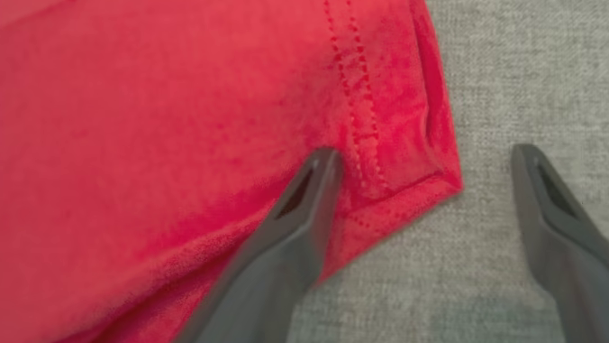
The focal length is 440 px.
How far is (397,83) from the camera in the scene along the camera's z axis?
0.097m

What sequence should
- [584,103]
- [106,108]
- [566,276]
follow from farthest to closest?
[106,108], [584,103], [566,276]

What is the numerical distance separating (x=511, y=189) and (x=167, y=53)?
0.086 m

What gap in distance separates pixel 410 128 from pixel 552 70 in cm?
4.0

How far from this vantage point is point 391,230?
0.100 metres

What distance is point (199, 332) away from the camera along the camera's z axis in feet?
0.228

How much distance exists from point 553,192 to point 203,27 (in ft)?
0.286

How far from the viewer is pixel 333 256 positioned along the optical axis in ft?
0.335

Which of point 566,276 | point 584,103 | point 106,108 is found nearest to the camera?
point 566,276

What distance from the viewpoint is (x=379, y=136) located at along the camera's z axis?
0.319 ft

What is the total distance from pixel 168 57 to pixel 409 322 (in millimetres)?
81

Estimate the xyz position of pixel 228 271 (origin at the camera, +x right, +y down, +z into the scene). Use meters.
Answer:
(-0.012, 0.016, 0.078)

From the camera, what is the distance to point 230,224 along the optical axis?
0.338 ft

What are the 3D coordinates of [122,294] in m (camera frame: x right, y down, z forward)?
(-0.036, 0.025, 0.103)

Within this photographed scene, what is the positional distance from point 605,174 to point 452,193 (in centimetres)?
3.5

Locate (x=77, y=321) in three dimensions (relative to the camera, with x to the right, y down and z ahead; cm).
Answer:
(-4.4, 3.0, 10.4)

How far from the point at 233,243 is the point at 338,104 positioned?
0.122 ft

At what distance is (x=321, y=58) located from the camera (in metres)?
0.099

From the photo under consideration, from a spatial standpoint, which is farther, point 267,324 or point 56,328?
point 56,328

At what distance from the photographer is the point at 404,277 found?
3.84 inches

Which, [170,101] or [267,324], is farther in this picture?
[170,101]

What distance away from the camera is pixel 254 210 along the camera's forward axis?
0.336ft

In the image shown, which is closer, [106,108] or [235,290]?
[235,290]
